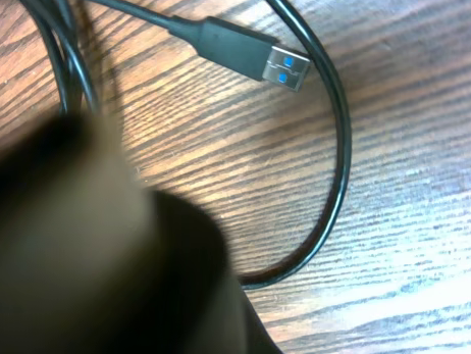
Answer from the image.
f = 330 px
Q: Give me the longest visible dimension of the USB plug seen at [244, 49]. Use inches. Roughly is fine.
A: 2 inches
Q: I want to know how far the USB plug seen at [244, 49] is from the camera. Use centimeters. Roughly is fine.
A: 12 centimeters
